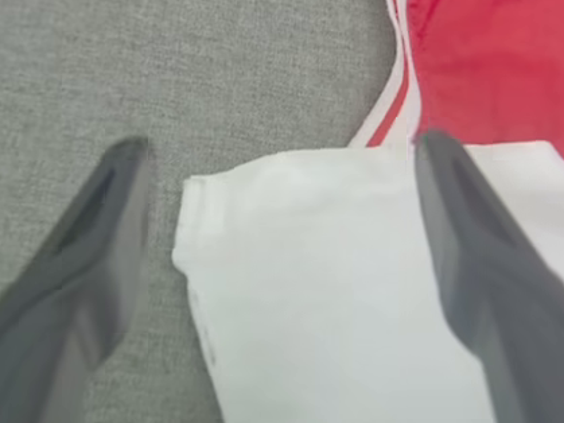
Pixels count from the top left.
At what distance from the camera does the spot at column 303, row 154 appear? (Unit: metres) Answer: I'd say 0.206 m.
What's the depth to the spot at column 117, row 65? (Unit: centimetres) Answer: About 21.4 cm.
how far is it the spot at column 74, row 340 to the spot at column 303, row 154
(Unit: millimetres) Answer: roughly 134 mm
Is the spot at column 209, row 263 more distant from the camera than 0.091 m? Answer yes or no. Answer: yes
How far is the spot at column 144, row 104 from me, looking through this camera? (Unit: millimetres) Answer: 210 mm or so.
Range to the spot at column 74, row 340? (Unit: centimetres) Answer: 7.9 cm, roughly.
